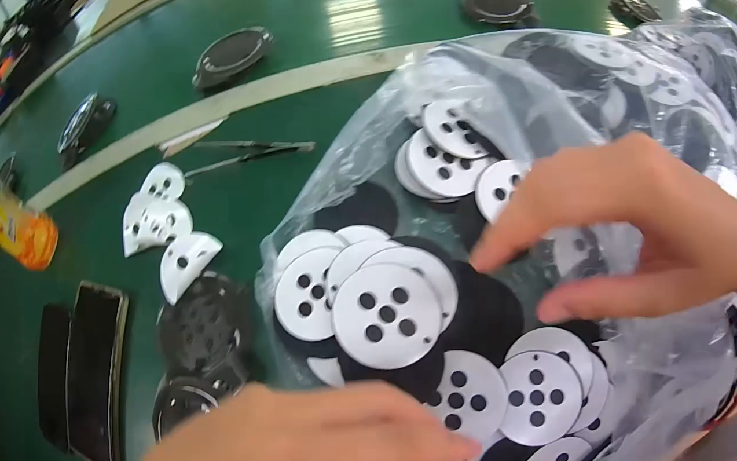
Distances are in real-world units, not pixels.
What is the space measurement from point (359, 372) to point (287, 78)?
11.27 inches

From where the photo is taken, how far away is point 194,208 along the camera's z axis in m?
0.29

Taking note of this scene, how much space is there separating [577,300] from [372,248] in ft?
0.45

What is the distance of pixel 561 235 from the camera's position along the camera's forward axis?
0.23 metres

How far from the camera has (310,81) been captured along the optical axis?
337mm

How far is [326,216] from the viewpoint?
272 millimetres

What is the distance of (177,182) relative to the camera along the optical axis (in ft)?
0.99

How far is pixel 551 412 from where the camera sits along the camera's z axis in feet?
0.59

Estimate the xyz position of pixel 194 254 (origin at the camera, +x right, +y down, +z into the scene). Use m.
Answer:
(-0.144, 0.018, 0.266)

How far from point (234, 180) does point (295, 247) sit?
0.306 feet

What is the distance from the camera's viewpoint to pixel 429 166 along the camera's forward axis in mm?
260

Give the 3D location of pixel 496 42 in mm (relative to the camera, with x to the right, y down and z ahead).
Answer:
(109, -176, 282)

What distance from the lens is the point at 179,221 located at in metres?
0.28

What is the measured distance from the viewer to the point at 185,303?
25.2cm

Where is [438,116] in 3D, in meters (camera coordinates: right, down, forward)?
(0.052, -0.090, 0.268)

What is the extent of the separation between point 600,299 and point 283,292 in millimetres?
191
